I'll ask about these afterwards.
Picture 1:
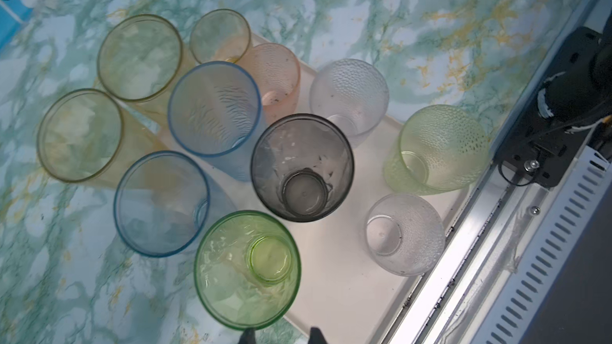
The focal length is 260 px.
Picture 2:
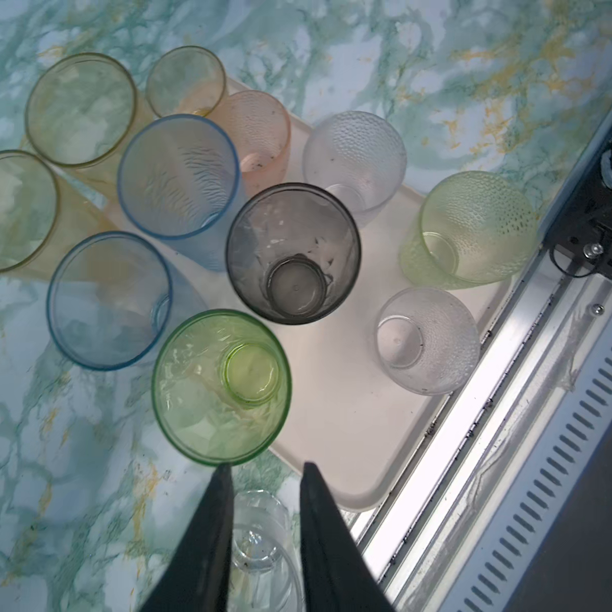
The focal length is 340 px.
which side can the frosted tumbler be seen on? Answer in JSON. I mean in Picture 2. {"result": "left"}
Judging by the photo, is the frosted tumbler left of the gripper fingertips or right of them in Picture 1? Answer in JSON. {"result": "left"}
